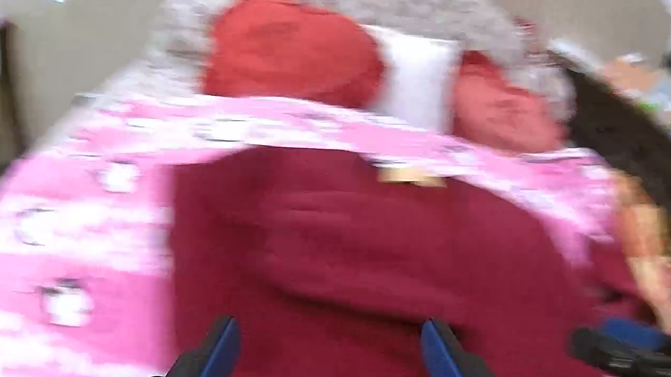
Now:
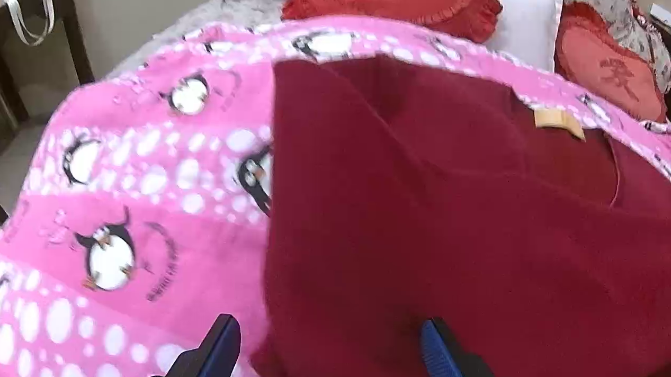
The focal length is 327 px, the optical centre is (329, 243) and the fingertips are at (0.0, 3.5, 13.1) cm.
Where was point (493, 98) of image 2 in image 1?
[345, 165]
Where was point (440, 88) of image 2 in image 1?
[302, 167]
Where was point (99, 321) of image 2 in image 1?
[67, 350]
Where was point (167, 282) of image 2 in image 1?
[117, 321]
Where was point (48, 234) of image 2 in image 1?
[11, 285]
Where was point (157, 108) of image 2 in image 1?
[93, 185]
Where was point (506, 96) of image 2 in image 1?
[357, 163]
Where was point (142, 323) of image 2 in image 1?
[101, 351]
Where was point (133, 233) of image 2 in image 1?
[85, 285]
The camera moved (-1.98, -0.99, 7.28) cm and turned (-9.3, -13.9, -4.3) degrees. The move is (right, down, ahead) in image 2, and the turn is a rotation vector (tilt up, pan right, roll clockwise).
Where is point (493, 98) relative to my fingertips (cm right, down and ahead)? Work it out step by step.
Match in image 1: (345, 165)
Lens distortion: too large to triangulate
Depth ~ 18.8 cm
Right of the camera ~ 11.3 cm
Down from the camera ~ -10.0 cm
Offset = (right, down, depth) - fingertips = (11.3, -10.0, 18.8) - (0.0, 3.5, 13.1) = (11.3, -13.5, 5.7) cm
Would closing now pinch that exact spot? no
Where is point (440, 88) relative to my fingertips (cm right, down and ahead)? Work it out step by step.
Match in image 1: (302, 167)
Lens distortion: too large to triangulate
Depth ~ 18.2 cm
Right of the camera ~ 7.0 cm
Down from the camera ~ -9.9 cm
Offset = (right, down, depth) - fingertips = (7.0, -9.9, 18.2) - (0.0, 3.5, 13.1) = (7.0, -13.4, 5.1) cm
Would closing now pinch that exact spot? no
